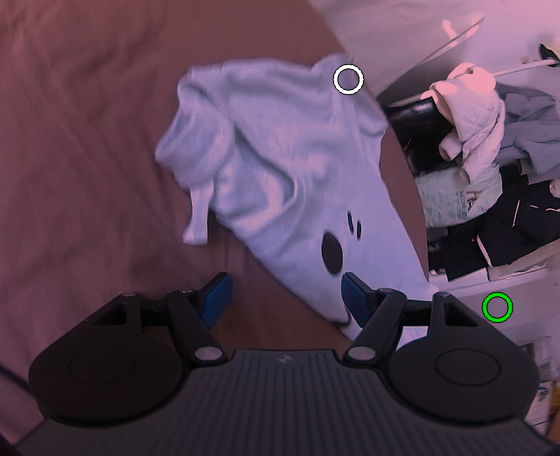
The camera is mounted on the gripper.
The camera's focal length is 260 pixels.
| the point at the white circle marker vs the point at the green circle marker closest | The point at the white circle marker. |
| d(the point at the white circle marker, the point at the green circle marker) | 356 centimeters. |
